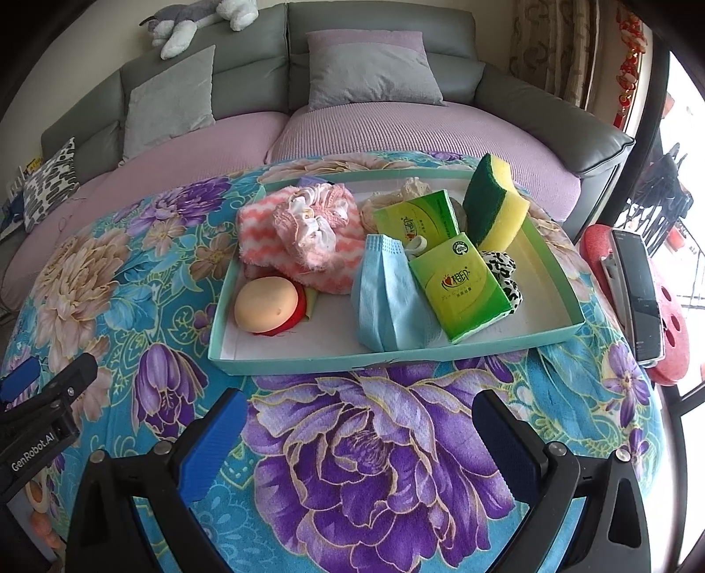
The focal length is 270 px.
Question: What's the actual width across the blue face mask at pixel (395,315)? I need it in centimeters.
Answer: My estimate is 4.7 centimeters.

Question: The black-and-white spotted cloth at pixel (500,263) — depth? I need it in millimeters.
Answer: Approximately 179 millimeters.

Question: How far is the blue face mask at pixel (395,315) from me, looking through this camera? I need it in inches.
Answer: I'd say 6.8 inches.

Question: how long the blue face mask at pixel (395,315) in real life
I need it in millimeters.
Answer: It's about 77 millimeters long.

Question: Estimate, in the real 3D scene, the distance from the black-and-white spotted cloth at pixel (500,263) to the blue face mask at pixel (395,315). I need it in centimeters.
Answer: Just about 9.0 centimeters.

